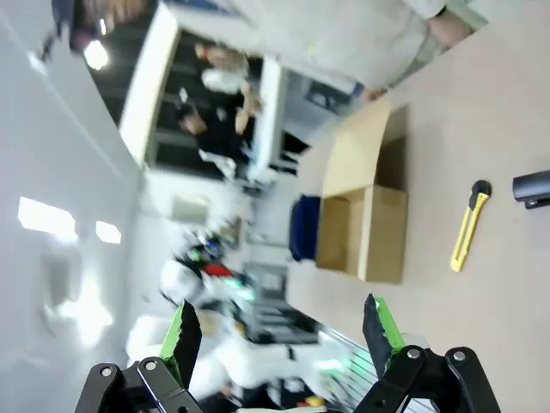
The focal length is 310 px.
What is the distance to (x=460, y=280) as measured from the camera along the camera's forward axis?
43.1cm

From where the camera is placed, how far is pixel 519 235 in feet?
1.081

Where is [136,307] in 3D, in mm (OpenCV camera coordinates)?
(-2773, 1869, 5698)

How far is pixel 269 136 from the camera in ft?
6.357

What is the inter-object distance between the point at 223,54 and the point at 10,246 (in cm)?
513.7

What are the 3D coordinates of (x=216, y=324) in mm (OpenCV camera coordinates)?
(-642, 1214, 3274)

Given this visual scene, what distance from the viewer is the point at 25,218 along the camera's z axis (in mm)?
1868

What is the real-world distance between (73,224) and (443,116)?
11.256 feet

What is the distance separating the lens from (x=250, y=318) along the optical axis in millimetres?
2343

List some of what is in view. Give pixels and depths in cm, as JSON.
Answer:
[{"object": "pouch", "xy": [305, 227], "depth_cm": 98.1}, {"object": "box", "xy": [365, 211], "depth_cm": 58.0}]

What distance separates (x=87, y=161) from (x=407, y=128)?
11.513 ft

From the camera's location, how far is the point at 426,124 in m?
0.548

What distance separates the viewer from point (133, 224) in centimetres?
595.4

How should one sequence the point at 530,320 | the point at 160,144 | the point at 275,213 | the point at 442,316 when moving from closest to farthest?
1. the point at 530,320
2. the point at 442,316
3. the point at 275,213
4. the point at 160,144

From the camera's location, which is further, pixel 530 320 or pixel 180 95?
pixel 180 95

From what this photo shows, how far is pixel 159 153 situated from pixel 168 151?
21.0 cm

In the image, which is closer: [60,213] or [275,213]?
[60,213]

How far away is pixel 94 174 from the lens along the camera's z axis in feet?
11.127
